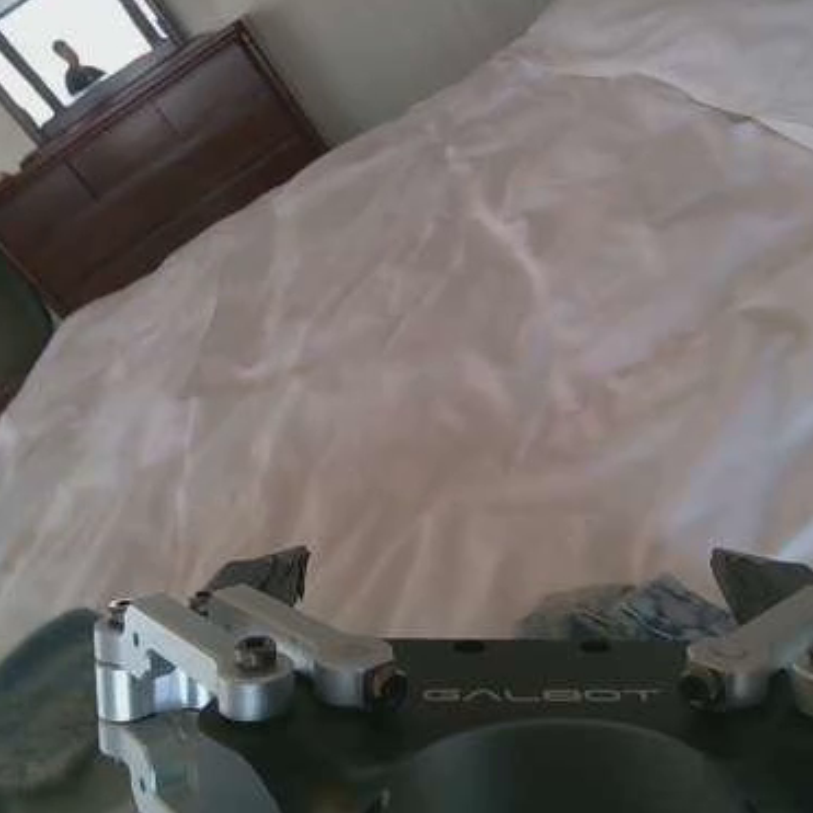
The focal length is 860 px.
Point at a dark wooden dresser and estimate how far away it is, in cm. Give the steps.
Position in the image: (204, 132)
Endpoints: (12, 261), (280, 82)
Span in the image = sqrt((280 - 12)**2 + (261 - 82)**2) = 322 px
Physical span ~ 109.9 cm
Depth = focal length * physical span / span in the image = 860 * 109.9 / 322 = 293.5 cm
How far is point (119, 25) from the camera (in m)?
3.072
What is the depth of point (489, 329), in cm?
68.9
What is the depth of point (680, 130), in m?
0.782
